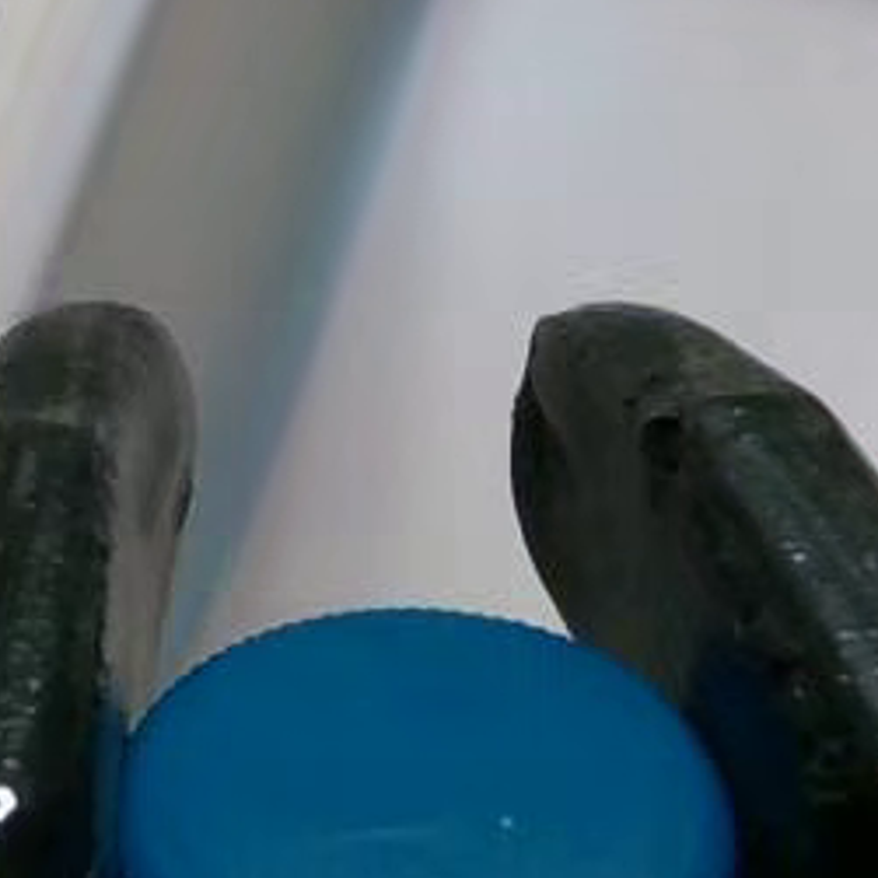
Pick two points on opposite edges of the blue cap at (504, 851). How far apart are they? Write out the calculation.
Actual size ≈ 2.6 cm
Edge pixels: (120, 851), (736, 851)
Size in the image = 736 − 120 = 616 px
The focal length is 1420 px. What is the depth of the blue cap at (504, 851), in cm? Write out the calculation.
Depth = focal length × actual size ÷ size in the image = 1420 × 2.6 ÷ 616 = 6.0 cm
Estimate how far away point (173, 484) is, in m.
0.083
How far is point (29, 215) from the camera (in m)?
0.182
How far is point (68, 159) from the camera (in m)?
0.182
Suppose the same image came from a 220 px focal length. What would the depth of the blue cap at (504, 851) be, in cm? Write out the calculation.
Depth = focal length × actual size ÷ size in the image = 220 × 2.6 ÷ 616 = 0.9 cm
